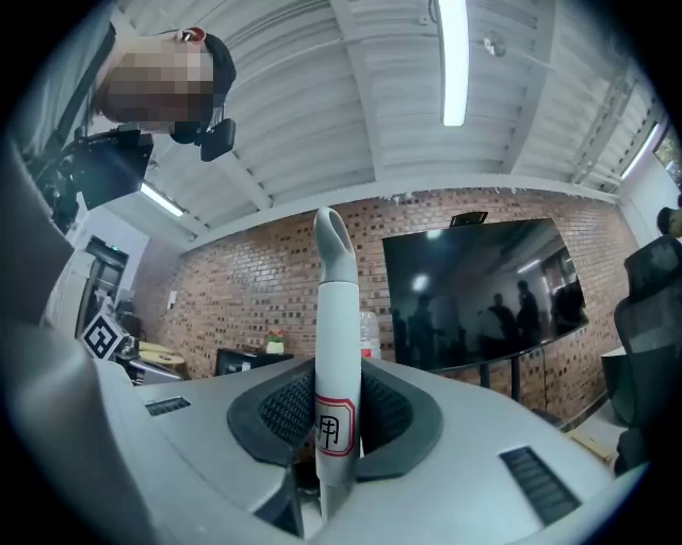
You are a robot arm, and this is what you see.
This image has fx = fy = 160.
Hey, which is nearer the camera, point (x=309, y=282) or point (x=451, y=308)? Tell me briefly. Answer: Point (x=451, y=308).
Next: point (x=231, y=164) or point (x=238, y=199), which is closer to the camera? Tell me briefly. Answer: Closer: point (x=231, y=164)
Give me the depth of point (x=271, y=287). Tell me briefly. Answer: Roughly 4.9 ft from the viewpoint.
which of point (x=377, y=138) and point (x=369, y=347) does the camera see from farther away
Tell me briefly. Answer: Point (x=377, y=138) sits farther back.
